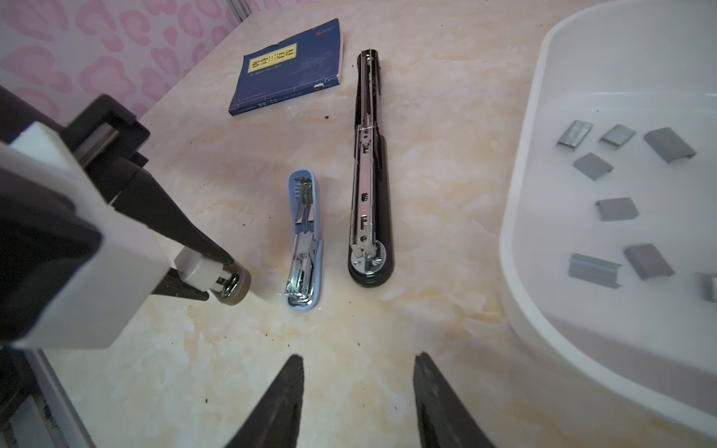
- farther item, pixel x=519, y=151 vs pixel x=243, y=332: pixel x=243, y=332
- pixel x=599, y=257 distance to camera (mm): 158
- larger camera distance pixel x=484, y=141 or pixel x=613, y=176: pixel x=484, y=141
